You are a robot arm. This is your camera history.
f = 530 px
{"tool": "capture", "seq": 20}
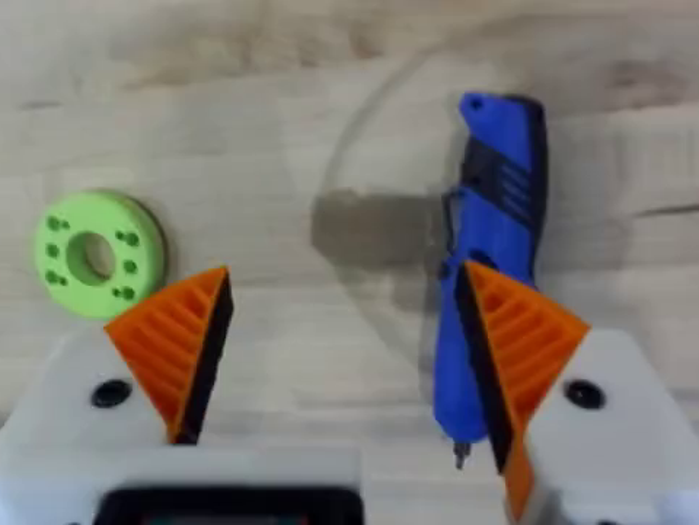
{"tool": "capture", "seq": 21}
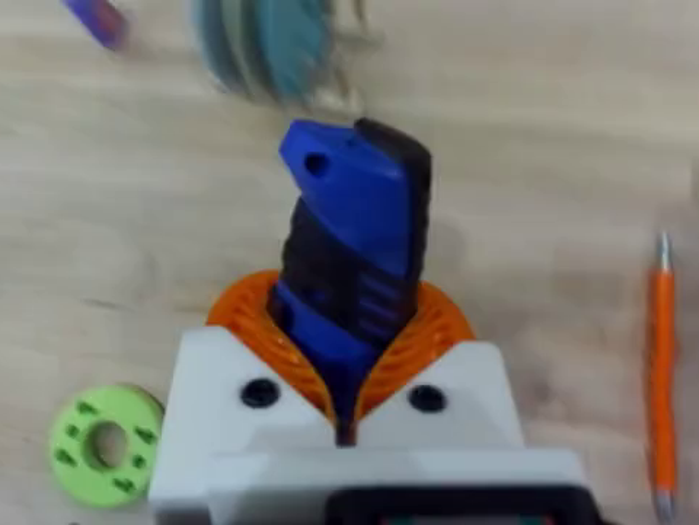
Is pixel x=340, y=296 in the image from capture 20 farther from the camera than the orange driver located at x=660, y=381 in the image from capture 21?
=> No.
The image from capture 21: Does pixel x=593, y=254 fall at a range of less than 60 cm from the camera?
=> Yes.
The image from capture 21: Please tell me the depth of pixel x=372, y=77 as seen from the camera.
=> 45.5 cm.
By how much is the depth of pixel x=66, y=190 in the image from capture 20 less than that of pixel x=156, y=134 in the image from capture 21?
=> 9.6 cm.
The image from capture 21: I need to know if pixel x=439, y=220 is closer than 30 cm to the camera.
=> No.
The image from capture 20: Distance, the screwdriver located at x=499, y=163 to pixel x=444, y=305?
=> 8.4 cm.
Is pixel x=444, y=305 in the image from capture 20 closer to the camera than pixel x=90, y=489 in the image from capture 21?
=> Yes.
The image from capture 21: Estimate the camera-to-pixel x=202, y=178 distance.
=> 45.1 cm.
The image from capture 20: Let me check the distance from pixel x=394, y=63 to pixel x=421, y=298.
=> 14.3 cm.
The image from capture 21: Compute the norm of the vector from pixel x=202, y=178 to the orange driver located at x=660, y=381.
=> 39.5 cm.
